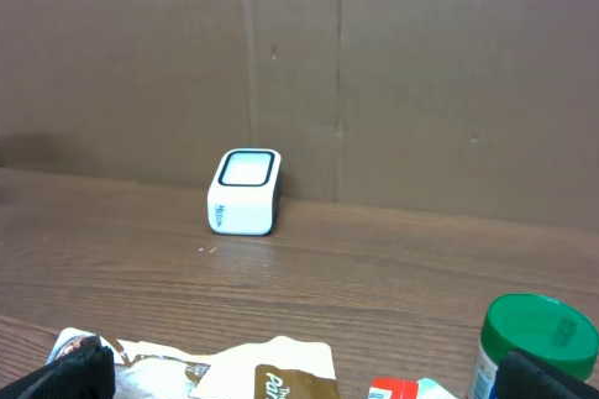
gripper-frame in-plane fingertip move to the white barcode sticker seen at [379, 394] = Right by 4.9 centimetres / down by 15.0 centimetres
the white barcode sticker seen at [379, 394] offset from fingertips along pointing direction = 12.7 centimetres
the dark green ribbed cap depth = 25.6 centimetres
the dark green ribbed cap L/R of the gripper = Right
